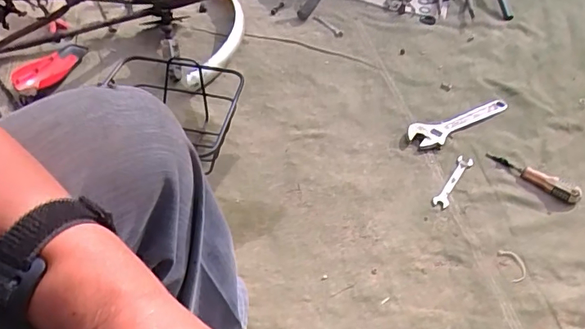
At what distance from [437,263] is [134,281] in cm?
68.1

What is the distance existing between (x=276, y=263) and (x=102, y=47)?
734mm

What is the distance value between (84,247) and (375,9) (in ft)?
3.661

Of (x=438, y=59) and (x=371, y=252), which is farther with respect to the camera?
(x=438, y=59)

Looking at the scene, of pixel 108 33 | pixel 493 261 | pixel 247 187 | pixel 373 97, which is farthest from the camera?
pixel 108 33

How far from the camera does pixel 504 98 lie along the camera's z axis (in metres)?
1.061

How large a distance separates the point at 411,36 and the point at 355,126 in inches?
12.94

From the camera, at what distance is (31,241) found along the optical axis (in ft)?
0.750

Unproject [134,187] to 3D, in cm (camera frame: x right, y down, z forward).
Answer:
(-10.7, 1.5, 32.7)

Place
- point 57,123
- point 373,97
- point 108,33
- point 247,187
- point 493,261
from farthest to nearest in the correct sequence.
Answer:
point 108,33 → point 373,97 → point 247,187 → point 493,261 → point 57,123

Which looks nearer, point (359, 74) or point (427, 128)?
point (427, 128)

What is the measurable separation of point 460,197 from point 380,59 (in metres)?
0.393

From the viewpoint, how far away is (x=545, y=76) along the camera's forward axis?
1120mm

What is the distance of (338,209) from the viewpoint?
88.7 cm

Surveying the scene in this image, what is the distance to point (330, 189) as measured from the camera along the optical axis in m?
0.913

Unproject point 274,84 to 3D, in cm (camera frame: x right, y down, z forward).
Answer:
(-4.2, -18.3, 110.7)

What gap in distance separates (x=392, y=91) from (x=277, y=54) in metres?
0.293

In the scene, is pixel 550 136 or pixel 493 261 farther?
pixel 550 136

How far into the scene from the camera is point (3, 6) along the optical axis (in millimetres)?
1148

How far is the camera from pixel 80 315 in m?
0.216

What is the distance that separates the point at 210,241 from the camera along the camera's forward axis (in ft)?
1.637

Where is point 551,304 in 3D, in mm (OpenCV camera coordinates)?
(418, 227, 778)

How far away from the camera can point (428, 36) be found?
1172 mm
